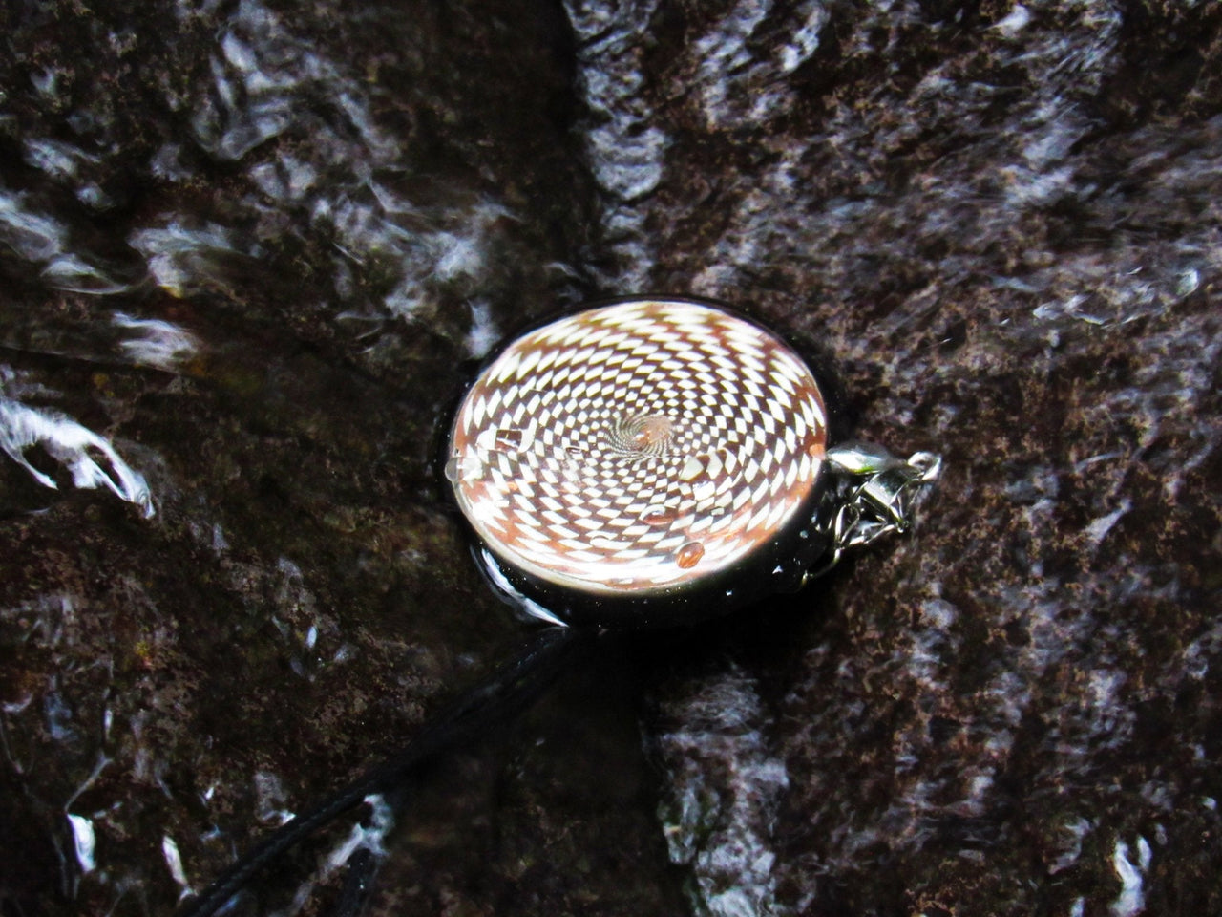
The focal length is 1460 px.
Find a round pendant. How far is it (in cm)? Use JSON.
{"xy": [642, 463], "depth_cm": 11.8}
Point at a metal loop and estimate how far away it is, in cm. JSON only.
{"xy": [871, 498], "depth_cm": 12.0}
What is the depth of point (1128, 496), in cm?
11.9
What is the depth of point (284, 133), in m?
0.13
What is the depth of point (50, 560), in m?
0.11
